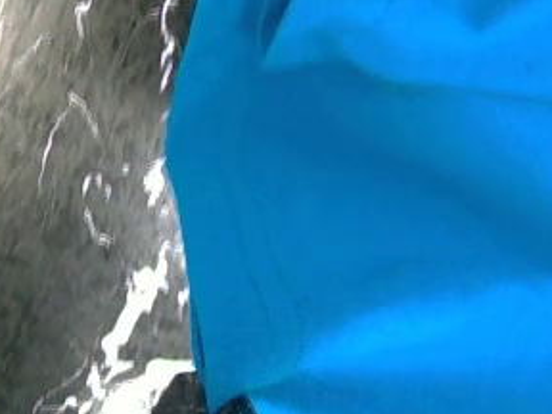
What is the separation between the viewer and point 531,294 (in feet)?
0.738

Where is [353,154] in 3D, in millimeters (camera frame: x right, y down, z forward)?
(21, -14, 208)

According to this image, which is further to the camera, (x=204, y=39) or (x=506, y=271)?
(x=506, y=271)

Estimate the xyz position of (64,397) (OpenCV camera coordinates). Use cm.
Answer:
(-7.5, 6.7, 25.5)

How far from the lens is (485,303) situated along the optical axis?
0.724ft

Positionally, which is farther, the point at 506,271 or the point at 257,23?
the point at 506,271

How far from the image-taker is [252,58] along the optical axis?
19.8 centimetres

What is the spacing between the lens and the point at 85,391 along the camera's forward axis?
0.837ft

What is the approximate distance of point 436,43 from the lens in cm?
20.1

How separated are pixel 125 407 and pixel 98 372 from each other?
0.060 feet

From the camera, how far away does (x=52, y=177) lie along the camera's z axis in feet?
0.710

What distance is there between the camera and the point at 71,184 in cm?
21.8

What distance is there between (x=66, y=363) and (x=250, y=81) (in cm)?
11.8

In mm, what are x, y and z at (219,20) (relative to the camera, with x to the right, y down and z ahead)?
(-15, -47, 195)

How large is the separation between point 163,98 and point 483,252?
0.101 m

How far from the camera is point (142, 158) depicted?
21.7cm

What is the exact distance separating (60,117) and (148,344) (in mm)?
83

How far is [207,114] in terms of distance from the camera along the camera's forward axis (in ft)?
0.651

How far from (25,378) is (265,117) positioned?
5.01 inches

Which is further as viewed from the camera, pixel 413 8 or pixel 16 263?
pixel 16 263
